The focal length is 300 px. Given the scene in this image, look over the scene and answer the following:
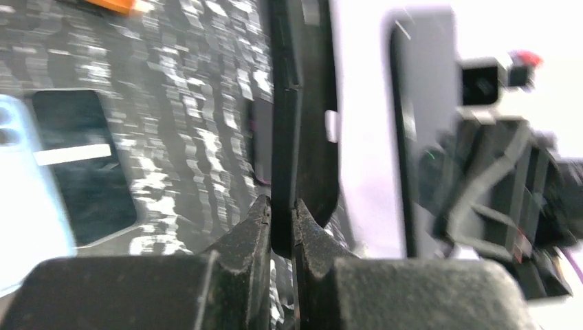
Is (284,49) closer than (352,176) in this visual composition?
Yes

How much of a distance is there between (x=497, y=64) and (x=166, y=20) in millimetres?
379

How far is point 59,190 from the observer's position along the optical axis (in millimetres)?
259

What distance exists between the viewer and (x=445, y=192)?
7.36 inches

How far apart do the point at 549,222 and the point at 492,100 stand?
4.97 inches

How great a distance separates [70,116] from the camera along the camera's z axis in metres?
0.28

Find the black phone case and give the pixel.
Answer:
(302, 103)

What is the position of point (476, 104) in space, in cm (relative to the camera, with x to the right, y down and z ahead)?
(16.3, -5.4, 25.3)

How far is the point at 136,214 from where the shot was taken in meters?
0.31

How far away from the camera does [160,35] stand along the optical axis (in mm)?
379

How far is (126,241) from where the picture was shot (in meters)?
0.30

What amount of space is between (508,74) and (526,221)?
0.370ft

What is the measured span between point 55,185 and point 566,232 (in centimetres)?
45.2

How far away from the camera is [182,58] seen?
0.40 metres

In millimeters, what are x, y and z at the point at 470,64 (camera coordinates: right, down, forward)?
(151, -84, 241)

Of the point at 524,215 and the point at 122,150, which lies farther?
the point at 122,150

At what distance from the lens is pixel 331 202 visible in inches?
6.85

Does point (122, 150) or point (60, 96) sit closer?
point (60, 96)
